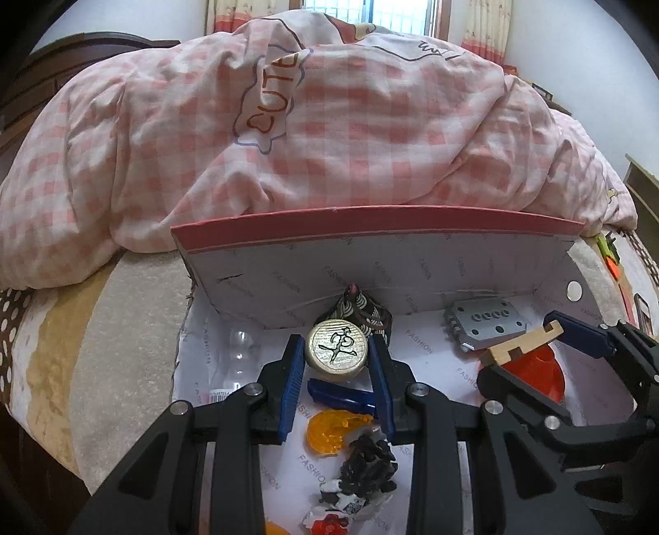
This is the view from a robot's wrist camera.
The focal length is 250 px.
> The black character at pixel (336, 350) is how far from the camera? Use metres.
0.111
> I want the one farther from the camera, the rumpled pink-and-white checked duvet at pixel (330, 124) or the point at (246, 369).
rumpled pink-and-white checked duvet at pixel (330, 124)
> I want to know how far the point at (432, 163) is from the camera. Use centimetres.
19.7
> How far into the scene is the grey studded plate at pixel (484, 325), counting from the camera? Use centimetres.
15.5
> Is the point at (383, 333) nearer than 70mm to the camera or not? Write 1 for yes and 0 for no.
0
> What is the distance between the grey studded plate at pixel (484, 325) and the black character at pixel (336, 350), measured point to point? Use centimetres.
11.4
